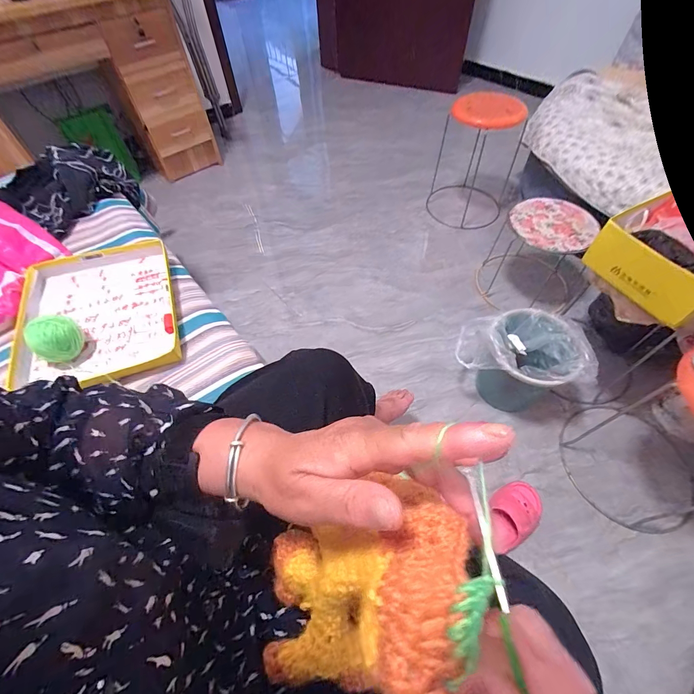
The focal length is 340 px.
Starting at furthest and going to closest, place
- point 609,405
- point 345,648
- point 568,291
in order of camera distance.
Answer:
point 568,291
point 609,405
point 345,648

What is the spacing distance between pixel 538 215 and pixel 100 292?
1425 mm

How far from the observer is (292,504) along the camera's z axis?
0.582 ft

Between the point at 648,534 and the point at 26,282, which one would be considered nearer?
the point at 26,282

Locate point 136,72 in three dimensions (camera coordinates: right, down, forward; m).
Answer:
(-1.250, -1.630, 2.010)

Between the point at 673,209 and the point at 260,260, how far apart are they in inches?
56.82

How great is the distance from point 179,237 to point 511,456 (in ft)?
5.90

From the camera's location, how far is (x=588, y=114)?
173.3 centimetres

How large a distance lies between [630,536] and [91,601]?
1.24m

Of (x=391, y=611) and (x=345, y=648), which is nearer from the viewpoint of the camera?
(x=391, y=611)

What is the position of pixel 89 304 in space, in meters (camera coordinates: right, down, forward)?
(-0.526, -0.086, 0.690)

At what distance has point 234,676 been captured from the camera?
0.25 metres

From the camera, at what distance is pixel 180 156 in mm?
2085

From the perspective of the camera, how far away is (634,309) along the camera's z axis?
82.9 centimetres

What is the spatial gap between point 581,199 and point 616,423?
3.178 ft

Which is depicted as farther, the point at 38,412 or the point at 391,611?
the point at 38,412

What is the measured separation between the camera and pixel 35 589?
149 millimetres

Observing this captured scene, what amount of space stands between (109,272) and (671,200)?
139.7 centimetres

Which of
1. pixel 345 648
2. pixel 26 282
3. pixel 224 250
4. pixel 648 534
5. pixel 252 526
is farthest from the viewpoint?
pixel 224 250

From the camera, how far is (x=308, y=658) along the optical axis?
24.3 centimetres

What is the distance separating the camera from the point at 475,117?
1.59m

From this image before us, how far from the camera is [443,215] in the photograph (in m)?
1.81

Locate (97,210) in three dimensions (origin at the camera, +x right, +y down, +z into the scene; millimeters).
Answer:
(-680, -372, 921)
